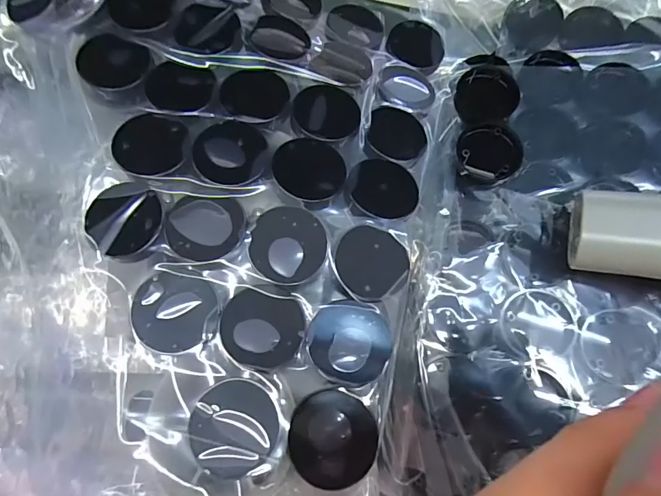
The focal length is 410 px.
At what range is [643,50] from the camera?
211 millimetres

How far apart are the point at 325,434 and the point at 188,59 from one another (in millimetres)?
162

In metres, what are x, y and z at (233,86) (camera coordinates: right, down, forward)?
(-0.042, -0.070, 0.177)

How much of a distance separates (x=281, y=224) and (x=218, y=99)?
0.211ft

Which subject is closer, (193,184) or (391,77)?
(193,184)

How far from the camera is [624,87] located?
0.666 ft

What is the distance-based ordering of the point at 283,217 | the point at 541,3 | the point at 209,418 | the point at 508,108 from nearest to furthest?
1. the point at 209,418
2. the point at 283,217
3. the point at 508,108
4. the point at 541,3

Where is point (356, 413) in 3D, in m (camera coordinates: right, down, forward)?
(0.009, 0.056, 0.138)

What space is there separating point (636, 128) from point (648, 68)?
1.36 inches

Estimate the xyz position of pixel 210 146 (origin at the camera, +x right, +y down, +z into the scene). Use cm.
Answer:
(-4.8, -4.1, 16.3)

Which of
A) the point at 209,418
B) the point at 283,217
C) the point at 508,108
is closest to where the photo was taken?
the point at 209,418

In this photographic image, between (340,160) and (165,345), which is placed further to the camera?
(340,160)

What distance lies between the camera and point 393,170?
17.3 centimetres

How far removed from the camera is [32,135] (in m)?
0.227

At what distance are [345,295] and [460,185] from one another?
0.286ft

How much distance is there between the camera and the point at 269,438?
0.130 m

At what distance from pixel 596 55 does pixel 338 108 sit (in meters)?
0.145

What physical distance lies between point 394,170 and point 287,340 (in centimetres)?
8.3

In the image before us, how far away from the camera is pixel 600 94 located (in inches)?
8.03

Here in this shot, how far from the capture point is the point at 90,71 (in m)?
0.172

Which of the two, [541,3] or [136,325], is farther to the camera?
[541,3]

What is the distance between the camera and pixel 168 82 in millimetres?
176

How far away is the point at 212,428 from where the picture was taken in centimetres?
13.3
